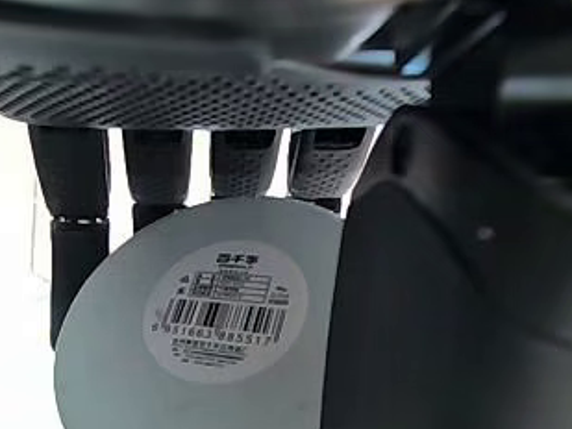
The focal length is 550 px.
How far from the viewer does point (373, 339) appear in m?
0.062

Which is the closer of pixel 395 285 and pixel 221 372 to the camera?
pixel 395 285

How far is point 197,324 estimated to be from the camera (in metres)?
0.110

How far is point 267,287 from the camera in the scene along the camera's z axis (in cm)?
11.2

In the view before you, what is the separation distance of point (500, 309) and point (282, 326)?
2.59 inches

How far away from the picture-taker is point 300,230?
0.393 ft

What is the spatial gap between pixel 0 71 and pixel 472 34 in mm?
53

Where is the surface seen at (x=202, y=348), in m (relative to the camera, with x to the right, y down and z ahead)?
(-0.016, 0.027, 0.107)

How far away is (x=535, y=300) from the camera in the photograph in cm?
4.3

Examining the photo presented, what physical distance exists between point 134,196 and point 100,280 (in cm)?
2.6

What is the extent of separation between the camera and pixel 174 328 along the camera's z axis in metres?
0.111

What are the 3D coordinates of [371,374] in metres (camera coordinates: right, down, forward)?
(0.010, 0.018, 0.063)

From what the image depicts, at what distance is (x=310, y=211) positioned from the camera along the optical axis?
0.122 meters

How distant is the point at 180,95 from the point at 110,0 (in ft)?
0.123

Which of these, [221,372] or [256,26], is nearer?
[256,26]

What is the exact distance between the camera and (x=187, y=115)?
9.6cm

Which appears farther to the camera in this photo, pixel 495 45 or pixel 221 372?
pixel 221 372

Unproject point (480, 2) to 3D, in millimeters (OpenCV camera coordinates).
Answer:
(15, -17, 51)

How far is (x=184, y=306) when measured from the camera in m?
0.113

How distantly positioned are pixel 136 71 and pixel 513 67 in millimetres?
41
